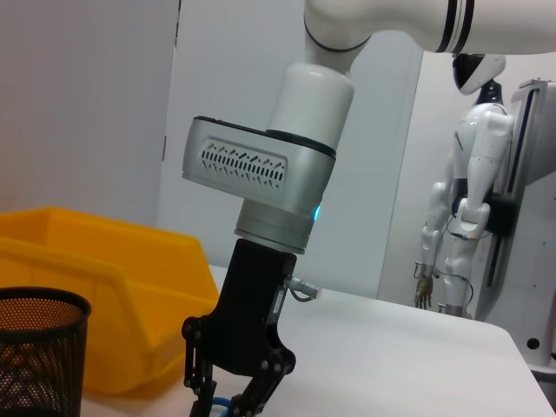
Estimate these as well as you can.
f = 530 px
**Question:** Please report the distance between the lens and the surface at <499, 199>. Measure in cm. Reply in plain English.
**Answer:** About 200.4 centimeters from the camera.

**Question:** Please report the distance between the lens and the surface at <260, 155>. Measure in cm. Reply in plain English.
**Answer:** About 37.1 centimeters from the camera.

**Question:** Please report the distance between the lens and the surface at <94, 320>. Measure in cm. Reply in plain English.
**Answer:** About 43.9 centimeters from the camera.

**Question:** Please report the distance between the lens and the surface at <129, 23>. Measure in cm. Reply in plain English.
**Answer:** About 74.4 centimeters from the camera.

